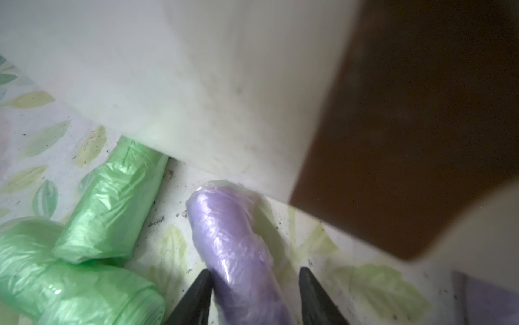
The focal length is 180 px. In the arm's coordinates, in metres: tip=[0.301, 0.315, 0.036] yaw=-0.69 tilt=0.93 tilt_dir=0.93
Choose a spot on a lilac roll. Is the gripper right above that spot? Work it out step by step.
Lilac roll: pixel (233, 251)
Spot straight below the gripper: (256, 273)
Error right in the image ≈ -0.011 m
Error up in the image ≈ 0.009 m
Image right, in the arm's axes = (cos(yaw), sin(yaw)) = (cos(-0.69), sin(-0.69)) = (0.771, -0.637)
Image up, in the arm's axes = (-sin(yaw), cos(yaw)) = (0.637, 0.771)
Move = error right × image right + error up × image up = -0.011 × (0.771, -0.637) + 0.009 × (0.637, 0.771) = (-0.003, 0.014) m
Goal = tip + move = (0.301, 0.315) + (-0.003, 0.014) = (0.298, 0.329) m
Distance to move = √((-0.003)² + 0.014²) = 0.014 m
Lined up (within 0.02 m)? 0.014 < 0.02, so yes
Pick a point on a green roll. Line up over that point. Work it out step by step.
Green roll: pixel (100, 234)
Spot straight below the gripper: (256, 273)
Error right in the image ≈ -0.089 m
Error up in the image ≈ 0.017 m
Image right, in the arm's axes = (cos(yaw), sin(yaw)) = (cos(-0.69), sin(-0.69)) = (0.771, -0.637)
Image up, in the arm's axes = (-sin(yaw), cos(yaw)) = (0.637, 0.771)
Move = error right × image right + error up × image up = -0.089 × (0.771, -0.637) + 0.017 × (0.637, 0.771) = (-0.058, 0.070) m
Goal = tip + move = (0.301, 0.315) + (-0.058, 0.070) = (0.243, 0.385) m
Distance to move = √((-0.058)² + 0.070²) = 0.091 m
Lined up to begin with (within 0.02 m)? 0.091 ≥ 0.02, so no
